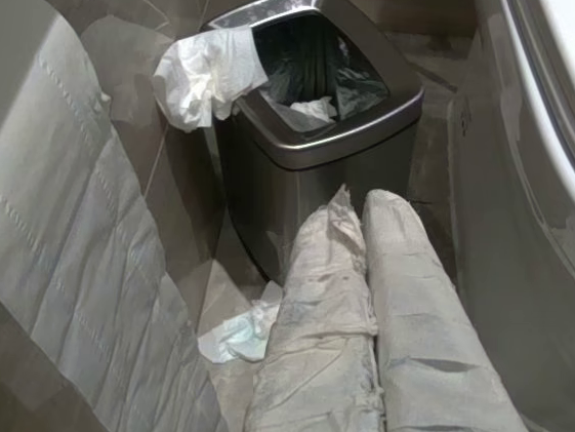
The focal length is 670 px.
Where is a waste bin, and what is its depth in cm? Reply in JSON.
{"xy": [296, 156], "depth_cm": 65.6}
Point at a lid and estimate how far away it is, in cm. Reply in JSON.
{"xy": [315, 33], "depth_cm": 79.7}
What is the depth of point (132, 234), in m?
0.326
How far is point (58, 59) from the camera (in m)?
0.240
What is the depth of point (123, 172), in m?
0.302
